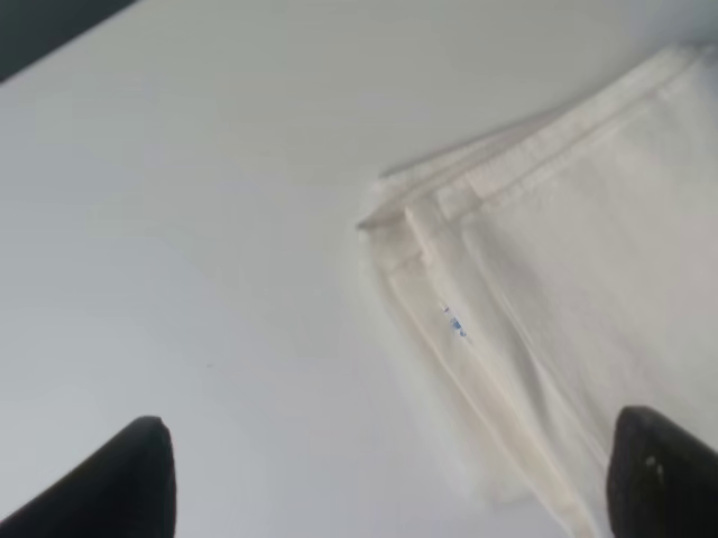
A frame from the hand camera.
the depth at the surface at (340, 113)? I need it in cm. Format: JSON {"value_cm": 33.7}
Find the distance between the surface at (573, 86) and the camera. I need it in cm. Format: JSON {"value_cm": 33.3}
Checking: how far is the surface at (264, 140) from my camera right now? I need it in cm. Format: JSON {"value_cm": 34.0}
What depth does the camera see the surface at (175, 454) at? I need it in cm. Format: JSON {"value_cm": 35.2}
I need the actual distance from the surface at (415, 274) to the surface at (573, 86), not the on-screen one. I need it in cm. Format: JSON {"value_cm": 11.9}
What's the range from the camera to the surface at (415, 274)? I need it in cm. Format: JSON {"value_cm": 33.2}
How far off is the surface at (423, 139) from the surface at (340, 113)? I need it in cm. Format: JSON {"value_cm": 4.3}
In three-dimensional space, how far apart are the surface at (267, 399) and the surface at (264, 140)? I need it in cm. Format: JSON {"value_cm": 13.1}
